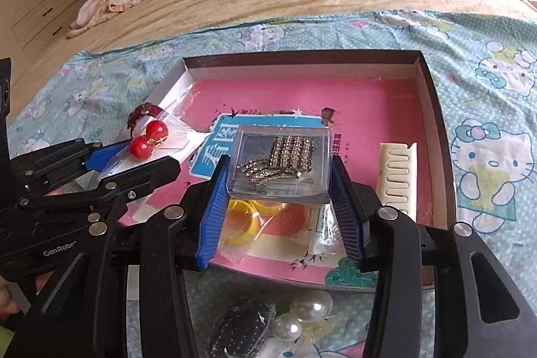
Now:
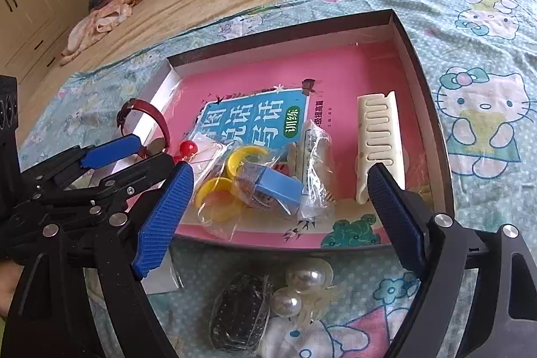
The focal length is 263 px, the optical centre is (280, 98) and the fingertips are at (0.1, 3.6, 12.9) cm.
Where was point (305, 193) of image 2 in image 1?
[319, 230]
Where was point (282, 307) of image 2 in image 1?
[283, 332]
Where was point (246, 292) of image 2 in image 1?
[249, 316]
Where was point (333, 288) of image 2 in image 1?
[331, 318]
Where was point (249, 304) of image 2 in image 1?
[251, 326]
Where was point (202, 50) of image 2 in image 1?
[221, 57]
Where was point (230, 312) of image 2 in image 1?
[230, 332]
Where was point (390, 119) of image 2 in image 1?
[410, 171]
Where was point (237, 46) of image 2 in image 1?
[257, 60]
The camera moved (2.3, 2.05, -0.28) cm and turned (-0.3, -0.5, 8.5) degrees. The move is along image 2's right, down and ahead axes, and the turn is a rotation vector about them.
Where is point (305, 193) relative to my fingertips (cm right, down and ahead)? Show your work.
In image 1: (319, 230)
Lens distortion: too large to triangulate
Estimated depth ≈ 15.4 cm
Right of the camera ≈ 1.6 cm
Down from the camera ≈ 5.9 cm
Offset = (right, down, depth) - fingertips = (1.6, 5.9, 15.4) - (0.1, 3.6, 12.9) = (1.5, 2.3, 2.5) cm
Would the fingertips close on that exact spot? no
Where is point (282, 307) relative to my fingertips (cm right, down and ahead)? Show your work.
In image 1: (283, 332)
Lens distortion: too large to triangulate
Estimated depth ≈ 11.6 cm
Right of the camera ≈ 0.1 cm
Down from the camera ≈ 12.1 cm
Offset = (right, down, depth) - fingertips = (0.1, 12.1, 11.6) - (0.1, 3.6, 12.9) = (0.0, 8.5, -1.3) cm
Would the fingertips close on that exact spot? no
